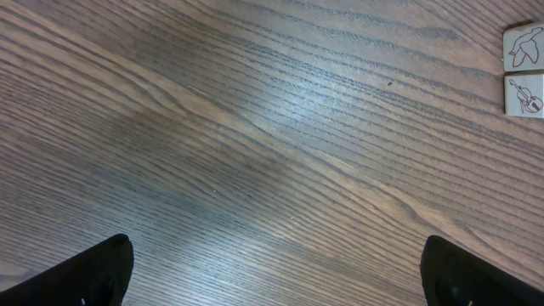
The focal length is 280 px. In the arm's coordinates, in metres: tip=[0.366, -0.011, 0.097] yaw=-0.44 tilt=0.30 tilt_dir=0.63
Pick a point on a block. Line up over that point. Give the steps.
Block: at (524, 37)
Where the gripper would land: (250, 172)
Gap right in the picture ≈ 0.184 m
Gap up in the picture ≈ 0.095 m
Picture right, in the arm's axes = (cos(yaw), sin(yaw)) = (cos(-0.44), sin(-0.44)) = (0.905, -0.426)
Picture up, in the arm's axes = (-sin(yaw), cos(yaw)) = (0.426, 0.905)
Move = gap right × picture right + gap up × picture up = 0.184 × (0.905, -0.426) + 0.095 × (0.426, 0.905) = (0.207, 0.008) m
Goal = tip + move = (0.366, -0.011) + (0.207, 0.008) = (0.573, -0.003) m
Distance to move = √(0.207² + 0.008²) = 0.207 m
Already lined up (within 0.02 m)? 0.207 ≥ 0.02, so no
